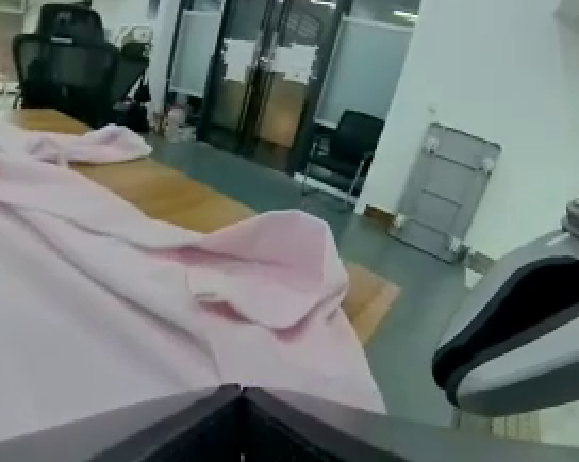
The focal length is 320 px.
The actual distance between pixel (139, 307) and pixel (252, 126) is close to 419 centimeters.
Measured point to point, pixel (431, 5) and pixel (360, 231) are 218 centimeters apart.
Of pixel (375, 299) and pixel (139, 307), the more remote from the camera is pixel (375, 299).
